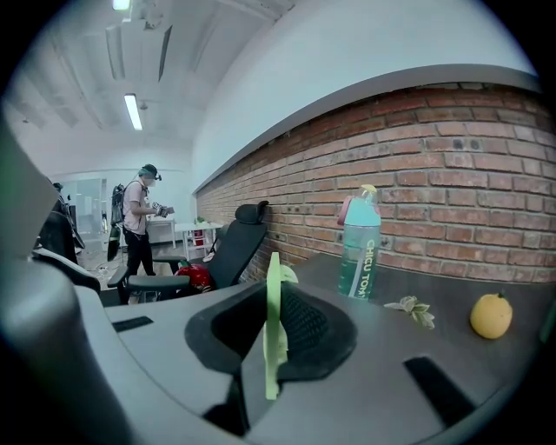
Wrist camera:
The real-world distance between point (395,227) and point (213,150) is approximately 192 centimetres.
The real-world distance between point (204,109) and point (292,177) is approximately 297 centimetres.
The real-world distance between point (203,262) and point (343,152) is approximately 151 centimetres.
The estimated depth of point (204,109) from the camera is 212 centimetres.
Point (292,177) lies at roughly 74 centimetres from the camera.
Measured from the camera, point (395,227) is 38 centimetres away.
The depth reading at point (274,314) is 10 centimetres.
